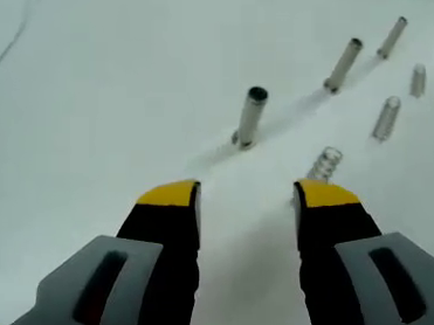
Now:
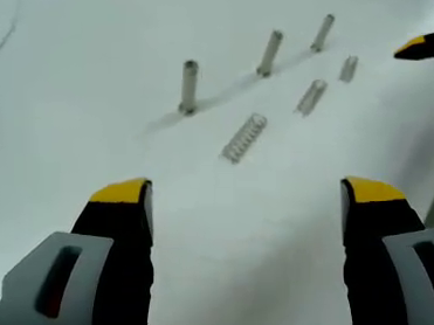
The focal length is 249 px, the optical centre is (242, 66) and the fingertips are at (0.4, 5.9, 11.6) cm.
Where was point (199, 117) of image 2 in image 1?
[259, 151]
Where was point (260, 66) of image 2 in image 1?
[328, 79]
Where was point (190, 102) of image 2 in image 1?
[248, 134]
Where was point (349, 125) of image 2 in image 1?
[424, 152]
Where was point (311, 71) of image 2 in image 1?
[380, 85]
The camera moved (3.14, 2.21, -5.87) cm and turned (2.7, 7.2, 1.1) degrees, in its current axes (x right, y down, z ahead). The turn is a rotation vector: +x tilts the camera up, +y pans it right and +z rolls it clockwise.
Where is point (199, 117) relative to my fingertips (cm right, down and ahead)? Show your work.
Match in image 1: (259, 151)
Lens distortion: small
Corrected for the turn = (259, 151) rotated by (-2.7, -7.2, -1.1) degrees = (229, 164)
Parallax in y = 164 − 117 = 47 px
Pixels from centre = 164 − 66 = 98 px
Depth = (focal length × move down − pixels from centre × move ahead) / parallax = (249 × 2.21 − 98 × (-5.87)) / 47 = (550.29 − (-575.26)) / 47 = 1125.55 / 47 = 23.9 cm
Right of the camera ≈ -4.2 cm
Down from the camera ≈ 5.0 cm
Offset = (right, down, depth) − fingertips = (-4.2, 5.0, 23.9) − (0.4, 5.9, 11.6) = (-4.6, -0.9, 12.3) cm
Between the fingers? no
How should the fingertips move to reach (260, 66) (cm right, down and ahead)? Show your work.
Match in image 1: (328, 79)
Lens distortion: too large to triangulate
Depth by eye ≈ 28.8 cm
Right of the camera = (x − centre x) × depth / focal length = (260 − 242) × 28.8 / 249 = 2.1 cm
Down from the camera = (y − centre y) × depth / focal length = (66 − 66) × 28.8 / 249 = 0.0 cm
Offset = (right, down, depth) − fingertips = (2.1, 0.0, 28.8) − (0.4, 5.9, 11.6) = (1.7, -5.9, 17.2) cm
Between the fingers? no
